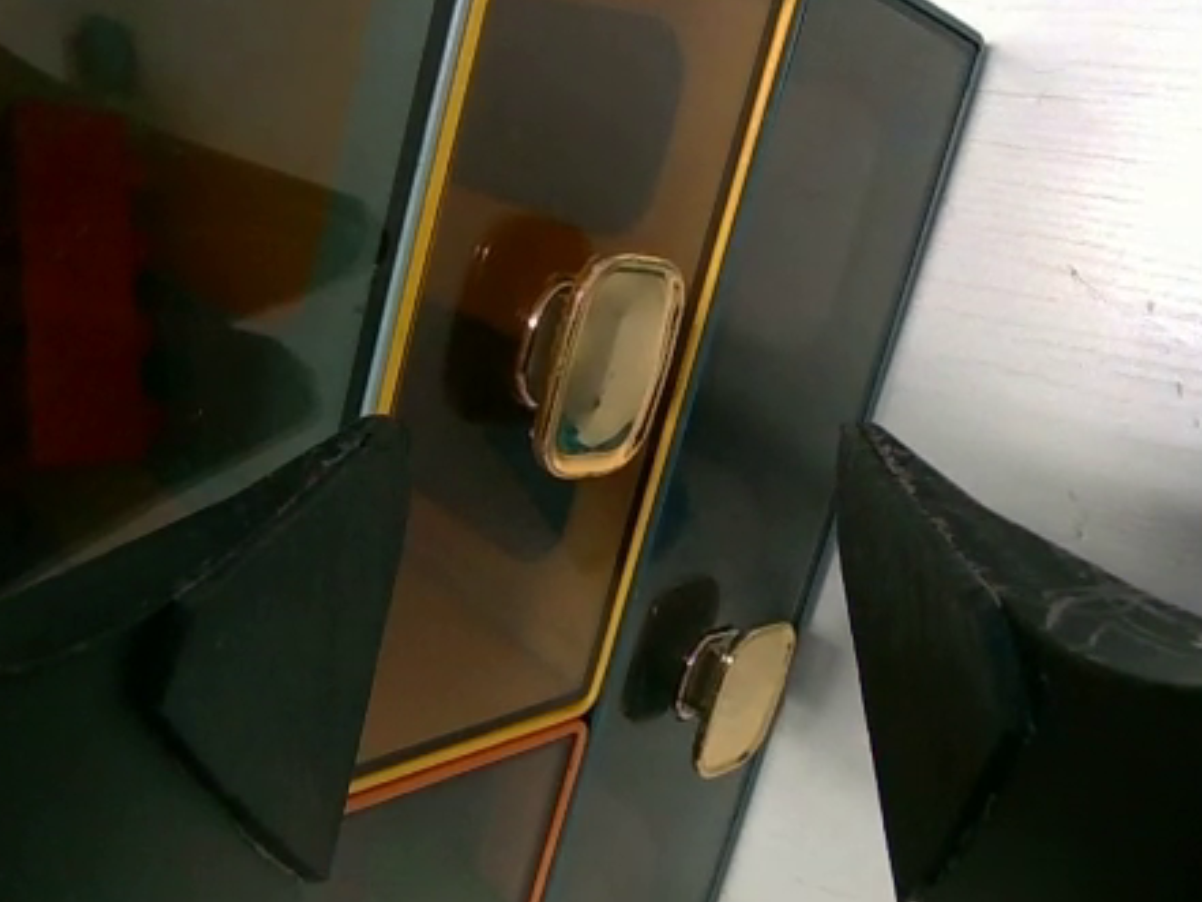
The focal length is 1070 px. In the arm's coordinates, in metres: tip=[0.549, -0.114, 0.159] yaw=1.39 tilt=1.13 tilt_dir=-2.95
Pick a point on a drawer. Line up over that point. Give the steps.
Drawer: at (617, 55)
Spot straight below the gripper: (991, 445)
Offset right in the picture ~ -0.011 m
Offset up in the picture ~ 0.062 m
Picture right, in the arm's axes = (cos(yaw), sin(yaw)) = (cos(1.39), sin(1.39)) = (0.180, 0.984)
Picture up, in the arm's axes = (-sin(yaw), cos(yaw)) = (-0.984, 0.180)
Move = offset right * picture right + offset up * picture up = -0.011 * (0.180, 0.984) + 0.062 * (-0.984, 0.180) = (-0.063, 0.000) m
New position = tip + move = (0.549, -0.114) + (-0.063, 0.000) = (0.486, -0.114) m
Distance to move = sqrt((-0.063)**2 + 0.000**2) = 0.063 m
Already lined up (within 0.02 m)? 0.063 >= 0.02, so no
